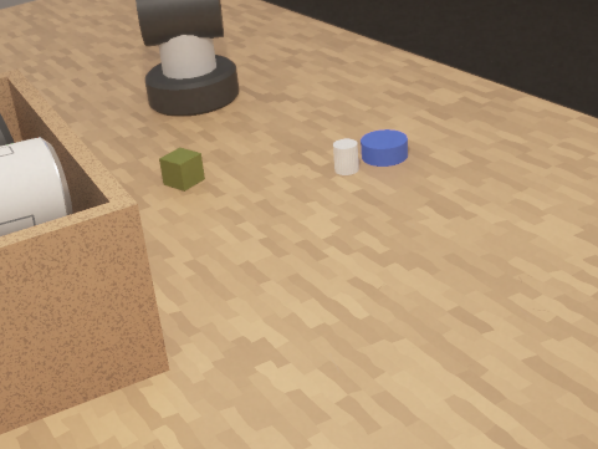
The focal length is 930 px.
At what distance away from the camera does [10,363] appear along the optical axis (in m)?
0.53

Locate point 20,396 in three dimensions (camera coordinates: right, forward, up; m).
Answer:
(-0.164, 0.537, -0.102)

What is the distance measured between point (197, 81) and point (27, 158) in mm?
412

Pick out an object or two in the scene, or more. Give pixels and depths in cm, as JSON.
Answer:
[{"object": "cap", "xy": [384, 148], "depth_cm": 79.8}, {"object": "block", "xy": [182, 169], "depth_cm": 78.9}]

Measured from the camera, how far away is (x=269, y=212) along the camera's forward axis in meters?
0.75

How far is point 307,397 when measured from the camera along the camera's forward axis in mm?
551

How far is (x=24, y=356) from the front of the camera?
52.8 centimetres

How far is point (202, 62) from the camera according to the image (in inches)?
37.09

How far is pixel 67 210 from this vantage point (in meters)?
0.55

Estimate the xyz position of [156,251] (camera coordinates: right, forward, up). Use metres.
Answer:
(-0.111, 0.713, -0.021)

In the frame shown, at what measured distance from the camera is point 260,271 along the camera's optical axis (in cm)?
67.5

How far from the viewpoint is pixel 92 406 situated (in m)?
0.56
